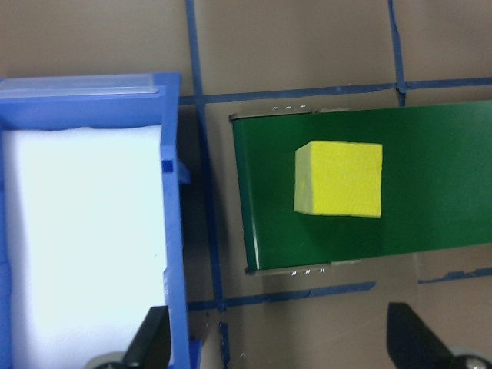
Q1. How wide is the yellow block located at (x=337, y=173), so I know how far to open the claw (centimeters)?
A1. I'd say 7.5 cm.

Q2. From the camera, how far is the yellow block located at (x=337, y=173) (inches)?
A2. Estimated at 12.0 in.

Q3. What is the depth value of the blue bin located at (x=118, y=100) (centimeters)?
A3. I'd estimate 34.0 cm.

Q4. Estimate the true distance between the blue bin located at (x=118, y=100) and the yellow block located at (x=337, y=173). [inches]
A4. It comes to 8.5 in.

